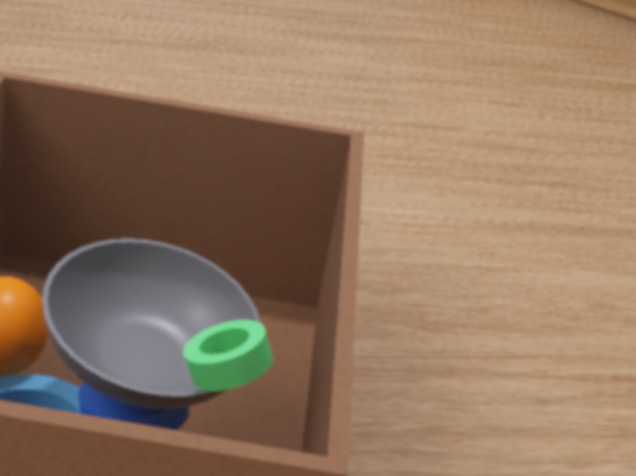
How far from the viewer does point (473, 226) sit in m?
1.11

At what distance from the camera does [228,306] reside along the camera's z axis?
71.6cm

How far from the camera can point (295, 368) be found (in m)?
0.85

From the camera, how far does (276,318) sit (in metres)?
0.91

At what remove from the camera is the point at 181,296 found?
727 mm
